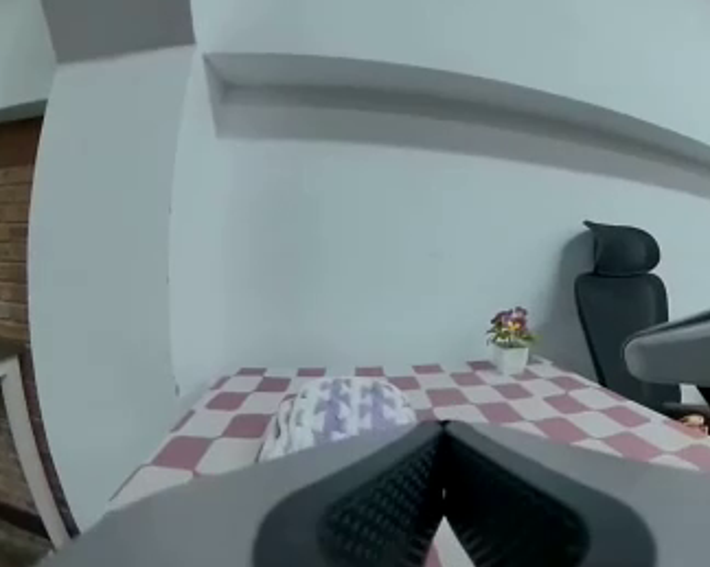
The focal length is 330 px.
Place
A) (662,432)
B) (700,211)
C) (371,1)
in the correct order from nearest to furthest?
(662,432)
(371,1)
(700,211)

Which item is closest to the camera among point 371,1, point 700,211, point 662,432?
point 662,432

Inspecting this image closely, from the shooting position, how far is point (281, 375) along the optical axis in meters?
0.769

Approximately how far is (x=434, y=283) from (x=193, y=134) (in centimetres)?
67.3

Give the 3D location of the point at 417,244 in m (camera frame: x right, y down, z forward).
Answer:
(0.153, -0.098, 0.811)

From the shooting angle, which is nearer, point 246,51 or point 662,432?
point 662,432

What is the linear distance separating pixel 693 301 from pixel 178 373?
1650 mm

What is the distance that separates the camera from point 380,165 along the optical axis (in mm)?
803

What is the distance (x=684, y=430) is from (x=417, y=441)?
0.599 metres

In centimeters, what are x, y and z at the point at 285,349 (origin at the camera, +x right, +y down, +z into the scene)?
(-17.4, 16.4, 84.2)

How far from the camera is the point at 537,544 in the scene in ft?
0.193

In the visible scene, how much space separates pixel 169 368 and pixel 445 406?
1.883ft

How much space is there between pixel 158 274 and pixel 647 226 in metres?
1.376

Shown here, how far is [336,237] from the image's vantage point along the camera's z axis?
0.819 metres

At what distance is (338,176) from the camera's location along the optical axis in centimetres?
80.6

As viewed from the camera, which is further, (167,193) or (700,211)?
(700,211)

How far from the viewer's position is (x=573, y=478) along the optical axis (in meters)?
0.060

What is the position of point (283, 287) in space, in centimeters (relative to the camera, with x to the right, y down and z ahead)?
(-17.5, 1.1, 83.2)

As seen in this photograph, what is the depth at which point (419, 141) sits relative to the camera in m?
0.773

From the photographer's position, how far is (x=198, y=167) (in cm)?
74.9

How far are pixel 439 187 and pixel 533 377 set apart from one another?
20.44 inches

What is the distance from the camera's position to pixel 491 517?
0.077 meters
